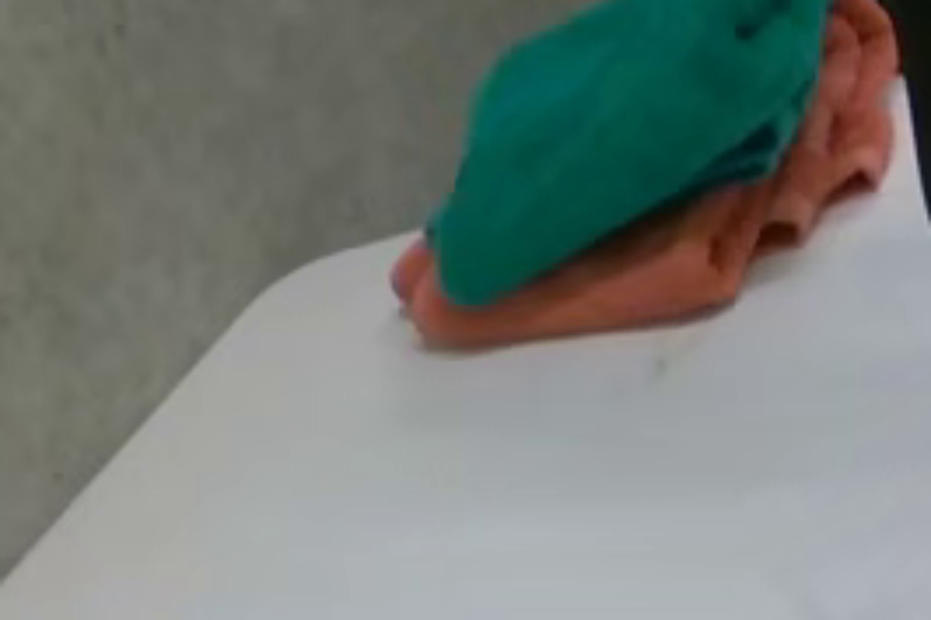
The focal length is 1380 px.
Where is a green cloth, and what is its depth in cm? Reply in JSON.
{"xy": [673, 89], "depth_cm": 55.7}
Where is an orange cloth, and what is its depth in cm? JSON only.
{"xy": [673, 264], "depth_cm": 58.7}
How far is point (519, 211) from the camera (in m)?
0.626
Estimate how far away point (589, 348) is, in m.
0.626
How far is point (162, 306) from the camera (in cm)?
91.5
